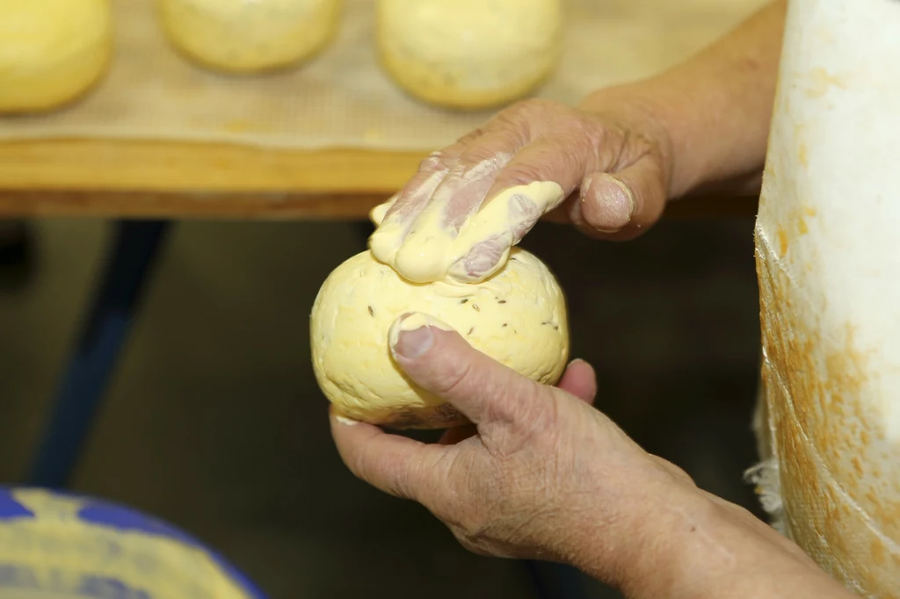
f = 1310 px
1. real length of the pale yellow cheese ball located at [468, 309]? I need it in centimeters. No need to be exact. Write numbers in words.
Twelve centimetres.
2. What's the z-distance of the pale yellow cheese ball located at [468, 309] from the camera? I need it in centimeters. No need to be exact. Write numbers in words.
Fifty-eight centimetres.
